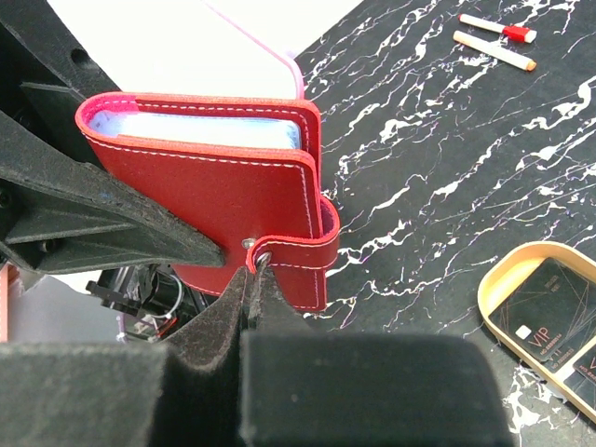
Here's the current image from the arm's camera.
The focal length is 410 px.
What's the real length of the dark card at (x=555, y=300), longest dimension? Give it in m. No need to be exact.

0.08 meters

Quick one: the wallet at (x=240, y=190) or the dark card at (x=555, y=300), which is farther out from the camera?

the dark card

